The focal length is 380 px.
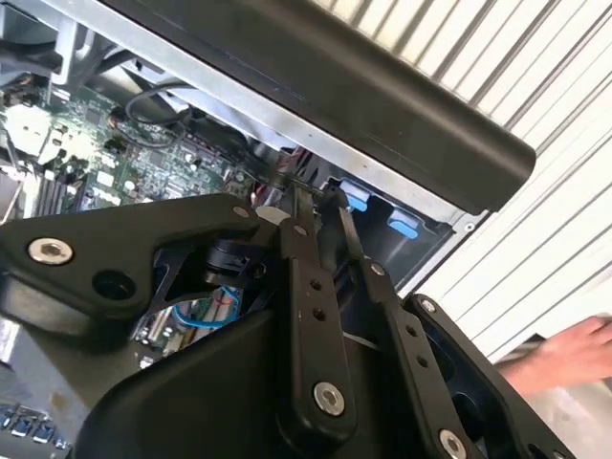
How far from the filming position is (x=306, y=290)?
3.62 inches

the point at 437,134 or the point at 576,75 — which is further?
the point at 576,75

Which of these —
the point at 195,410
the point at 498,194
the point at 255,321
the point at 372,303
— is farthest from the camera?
the point at 498,194

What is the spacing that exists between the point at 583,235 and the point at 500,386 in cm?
36.5

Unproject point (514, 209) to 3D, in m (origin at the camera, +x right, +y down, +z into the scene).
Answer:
(0.203, -0.017, 0.363)

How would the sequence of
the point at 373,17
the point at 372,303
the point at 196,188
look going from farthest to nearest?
the point at 196,188
the point at 373,17
the point at 372,303

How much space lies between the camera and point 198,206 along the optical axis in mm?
107

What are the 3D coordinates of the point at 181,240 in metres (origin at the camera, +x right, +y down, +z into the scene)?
(-0.030, 0.003, 0.093)

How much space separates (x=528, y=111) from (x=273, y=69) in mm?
260

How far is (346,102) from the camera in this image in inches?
6.05

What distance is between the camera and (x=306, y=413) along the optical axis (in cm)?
6.2

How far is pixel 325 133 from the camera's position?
0.528 feet

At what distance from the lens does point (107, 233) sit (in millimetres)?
79

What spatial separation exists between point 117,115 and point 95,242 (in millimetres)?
273

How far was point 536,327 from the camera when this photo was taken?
45.2 cm

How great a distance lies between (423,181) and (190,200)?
106mm

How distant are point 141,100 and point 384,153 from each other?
9.49 inches

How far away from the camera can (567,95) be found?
30.2 centimetres

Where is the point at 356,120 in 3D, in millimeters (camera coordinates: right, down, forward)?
(21, -44, 157)

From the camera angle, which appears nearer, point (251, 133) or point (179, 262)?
point (179, 262)

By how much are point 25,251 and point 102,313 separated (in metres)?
0.018

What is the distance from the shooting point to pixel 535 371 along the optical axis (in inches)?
25.08
